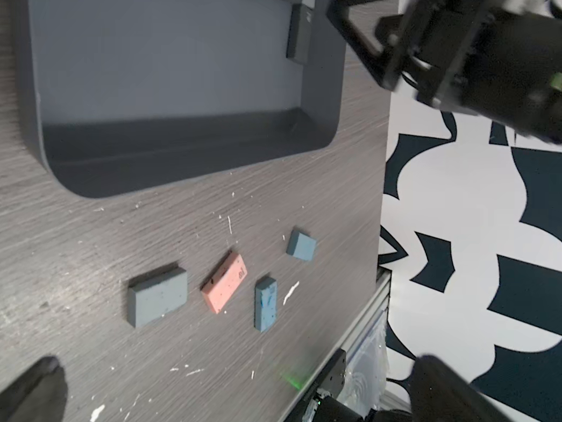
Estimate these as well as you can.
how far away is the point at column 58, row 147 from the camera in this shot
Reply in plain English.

Its depth is about 17 cm.

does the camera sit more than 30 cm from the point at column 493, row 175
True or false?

True

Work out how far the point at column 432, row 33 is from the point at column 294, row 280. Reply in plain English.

Roughly 30 cm in a straight line.

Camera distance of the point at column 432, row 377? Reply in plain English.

10 cm.

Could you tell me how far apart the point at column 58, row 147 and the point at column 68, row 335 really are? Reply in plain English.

Looks like 10 cm.

